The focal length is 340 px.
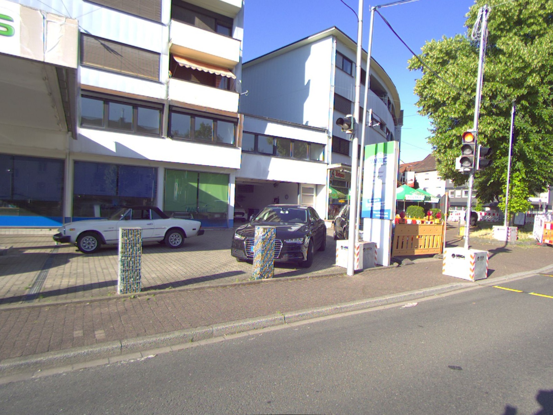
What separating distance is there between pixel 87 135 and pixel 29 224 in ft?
13.6

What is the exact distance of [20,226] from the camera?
13561mm

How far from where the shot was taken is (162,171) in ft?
54.4

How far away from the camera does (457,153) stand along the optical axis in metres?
7.87

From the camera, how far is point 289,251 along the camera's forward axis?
7478mm

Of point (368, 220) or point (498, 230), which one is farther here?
point (498, 230)

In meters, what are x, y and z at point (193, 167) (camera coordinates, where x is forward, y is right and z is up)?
(17.28, -4.17, 1.92)

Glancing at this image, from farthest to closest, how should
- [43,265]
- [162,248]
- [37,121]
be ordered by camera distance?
[37,121] > [162,248] > [43,265]

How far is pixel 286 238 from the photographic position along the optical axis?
7661mm

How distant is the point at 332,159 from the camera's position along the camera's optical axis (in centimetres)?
2201

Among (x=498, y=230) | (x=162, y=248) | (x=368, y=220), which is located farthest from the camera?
(x=498, y=230)

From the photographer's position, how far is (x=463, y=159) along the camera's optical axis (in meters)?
7.63

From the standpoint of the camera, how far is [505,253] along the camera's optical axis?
1144cm

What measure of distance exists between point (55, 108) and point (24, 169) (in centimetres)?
503

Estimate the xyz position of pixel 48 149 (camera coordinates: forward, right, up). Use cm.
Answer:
(1434, -932, 227)

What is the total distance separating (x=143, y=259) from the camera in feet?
27.1

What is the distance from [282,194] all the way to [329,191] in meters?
3.56

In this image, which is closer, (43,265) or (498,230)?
(43,265)

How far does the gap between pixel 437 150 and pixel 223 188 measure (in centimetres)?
1126

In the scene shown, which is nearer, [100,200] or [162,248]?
[162,248]

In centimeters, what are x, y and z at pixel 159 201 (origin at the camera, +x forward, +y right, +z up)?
(1658, -561, 28)

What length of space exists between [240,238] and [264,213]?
2539mm

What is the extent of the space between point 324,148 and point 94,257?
15.6 metres
